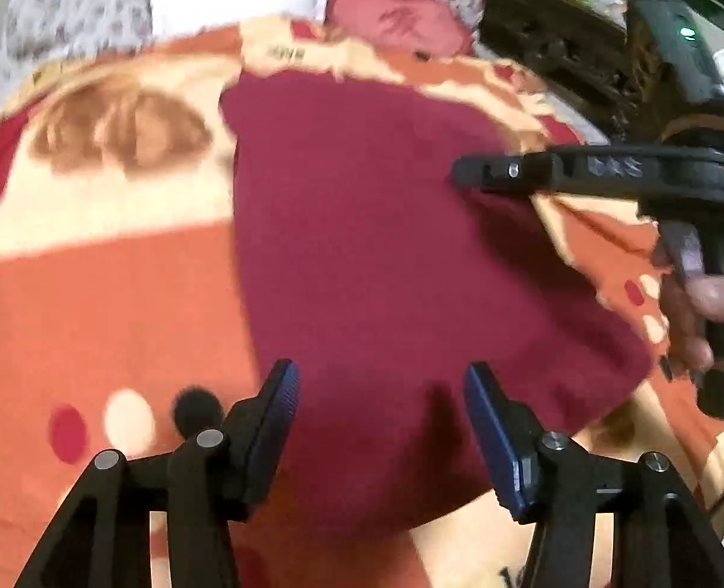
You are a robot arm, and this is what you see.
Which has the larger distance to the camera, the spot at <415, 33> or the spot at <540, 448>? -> The farther one is the spot at <415, 33>.
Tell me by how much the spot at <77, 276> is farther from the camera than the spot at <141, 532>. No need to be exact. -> Estimated 12 cm.
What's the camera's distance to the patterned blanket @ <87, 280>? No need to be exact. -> Maybe 18 cm.
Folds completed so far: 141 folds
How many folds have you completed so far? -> I have completed 141 folds so far.
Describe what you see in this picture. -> A maroon piece of fabric is spread on an orange and cream patterned bedcover, with your black gripper jaws at the bottom and another black gripper-like device held by a hand on the right.
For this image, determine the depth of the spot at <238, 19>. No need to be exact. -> Maybe 56 cm.
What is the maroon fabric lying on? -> The maroon fabric is lying on the patterned bedcover.
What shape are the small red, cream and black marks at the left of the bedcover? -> Oval dots
